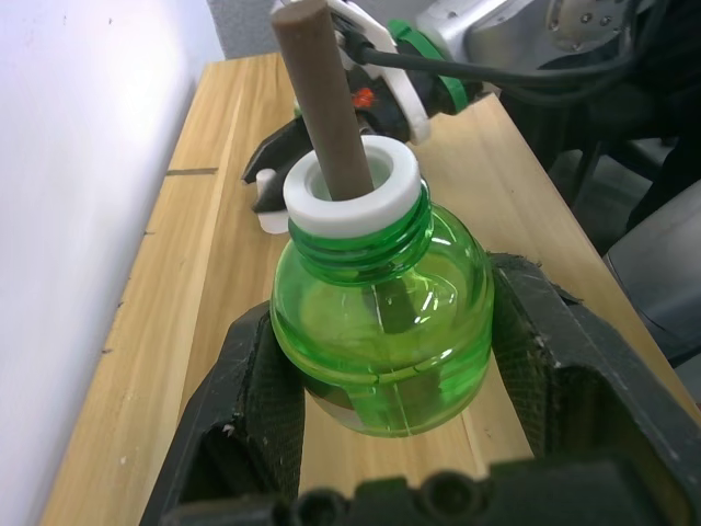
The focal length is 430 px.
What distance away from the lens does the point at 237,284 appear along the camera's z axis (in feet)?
0.844

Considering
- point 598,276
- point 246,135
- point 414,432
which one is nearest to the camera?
point 414,432

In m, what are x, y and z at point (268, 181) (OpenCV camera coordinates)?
(-0.052, -0.051, 0.271)

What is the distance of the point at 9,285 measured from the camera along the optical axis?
22.2 centimetres

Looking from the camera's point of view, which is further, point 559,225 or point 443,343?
point 559,225

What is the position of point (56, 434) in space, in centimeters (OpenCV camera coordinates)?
(-17.2, 10.0, 24.7)

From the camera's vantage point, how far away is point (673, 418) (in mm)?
58

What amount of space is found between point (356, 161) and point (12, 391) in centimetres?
24.6

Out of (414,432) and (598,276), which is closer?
(414,432)

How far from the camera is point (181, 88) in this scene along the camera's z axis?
1.617ft

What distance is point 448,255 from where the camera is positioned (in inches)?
3.01

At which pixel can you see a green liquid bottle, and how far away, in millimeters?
[378,329], 73 millimeters

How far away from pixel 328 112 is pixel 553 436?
0.061m

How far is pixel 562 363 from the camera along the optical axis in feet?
0.202

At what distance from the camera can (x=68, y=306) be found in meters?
0.267

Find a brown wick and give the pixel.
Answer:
(324, 99)

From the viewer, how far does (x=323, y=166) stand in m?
0.068

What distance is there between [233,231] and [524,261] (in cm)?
23.5

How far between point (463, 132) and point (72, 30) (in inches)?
11.74
